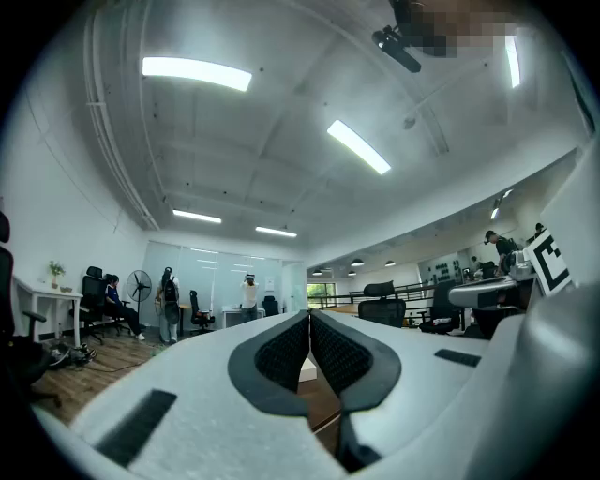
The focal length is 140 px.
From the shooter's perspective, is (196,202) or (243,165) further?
(196,202)

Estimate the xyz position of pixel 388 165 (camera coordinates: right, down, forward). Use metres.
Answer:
(1.331, -1.181, 1.890)

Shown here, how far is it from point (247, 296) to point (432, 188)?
4705mm

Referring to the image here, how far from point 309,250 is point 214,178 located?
4.109 metres

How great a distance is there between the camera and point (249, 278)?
3.188 m

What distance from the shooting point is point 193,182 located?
10.254 ft

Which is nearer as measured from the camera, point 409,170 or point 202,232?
point 409,170

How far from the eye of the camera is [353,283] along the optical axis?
6.856m

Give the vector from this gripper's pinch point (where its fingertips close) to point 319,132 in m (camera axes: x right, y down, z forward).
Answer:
(0.277, -2.075, 2.168)

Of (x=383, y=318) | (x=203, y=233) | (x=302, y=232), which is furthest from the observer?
(x=302, y=232)

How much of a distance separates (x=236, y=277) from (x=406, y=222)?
4.823 metres

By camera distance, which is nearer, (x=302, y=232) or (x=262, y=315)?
(x=262, y=315)

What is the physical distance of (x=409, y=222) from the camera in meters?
2.599

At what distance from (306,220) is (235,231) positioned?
2505 millimetres

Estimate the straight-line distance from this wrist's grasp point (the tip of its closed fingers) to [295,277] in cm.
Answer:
576.7

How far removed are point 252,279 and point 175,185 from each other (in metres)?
3.434

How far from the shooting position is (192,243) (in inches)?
147.93

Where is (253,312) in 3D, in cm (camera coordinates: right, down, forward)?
(-119.3, 172.0, 304.4)

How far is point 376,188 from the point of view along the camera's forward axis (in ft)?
11.485

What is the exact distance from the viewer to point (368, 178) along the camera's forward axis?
131.17 inches

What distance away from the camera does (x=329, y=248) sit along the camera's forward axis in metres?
4.665

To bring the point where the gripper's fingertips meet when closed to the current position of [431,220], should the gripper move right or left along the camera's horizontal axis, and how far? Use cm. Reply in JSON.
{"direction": "right", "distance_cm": 246.0}

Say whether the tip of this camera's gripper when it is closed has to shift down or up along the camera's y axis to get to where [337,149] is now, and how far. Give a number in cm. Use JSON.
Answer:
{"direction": "up", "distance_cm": 195.2}

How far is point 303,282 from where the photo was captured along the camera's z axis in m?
5.344

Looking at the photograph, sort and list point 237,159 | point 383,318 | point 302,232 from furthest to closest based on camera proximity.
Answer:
point 302,232, point 237,159, point 383,318

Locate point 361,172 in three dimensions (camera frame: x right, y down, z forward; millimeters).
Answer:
(1419, -1669, 3180)

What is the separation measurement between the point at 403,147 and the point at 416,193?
1024 millimetres
